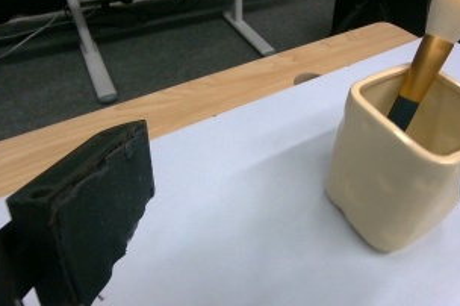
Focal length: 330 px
Looking through the camera, how would the makeup brush at (454,18) have to move, left/right, up/down and forward/back, to end up at the gold ferrule at (436,47)?
Left 0.007 metres, then down 0.016 metres, then forward 0.011 metres.
Is the gold ferrule thinner than 0.043 metres in width?
A: Yes
B: No
A
To get the cream square cup to the gold ferrule, which way does it have to go in the frame: down or up?
A: up
B: down
A
In this wrist photo, which way must the cream square cup be shifted sideways to sit at the horizontal centre?
A: right
B: left
B
